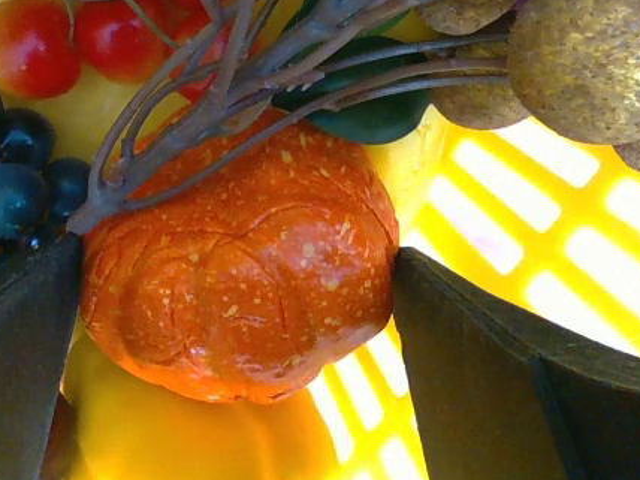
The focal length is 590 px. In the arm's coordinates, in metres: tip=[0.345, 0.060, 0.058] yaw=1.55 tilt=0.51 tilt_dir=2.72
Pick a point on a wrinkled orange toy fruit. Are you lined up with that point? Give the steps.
Wrinkled orange toy fruit: pixel (237, 265)
Spot straight below the gripper: (235, 251)
Gap right in the picture ≈ -0.006 m
Gap up in the picture ≈ 0.015 m (as if seen from straight overhead; perspective puts the point's pixel below the landing spot)
Picture right, in the arm's axes = (cos(yaw), sin(yaw)) = (cos(1.55), sin(1.55)) = (0.021, 1.000)
Picture up, in the arm's axes = (-sin(yaw), cos(yaw)) = (-1.000, 0.021)
Move = gap right × picture right + gap up × picture up = -0.006 × (0.021, 1.000) + 0.015 × (-1.000, 0.021) = (-0.015, -0.006) m
Target = tip + move = (0.345, 0.060) + (-0.015, -0.006) = (0.330, 0.054) m
Distance to move = √((-0.015)² + (-0.006)²) = 0.016 m
Lined up (within 0.02 m)? 0.016 < 0.02, so yes
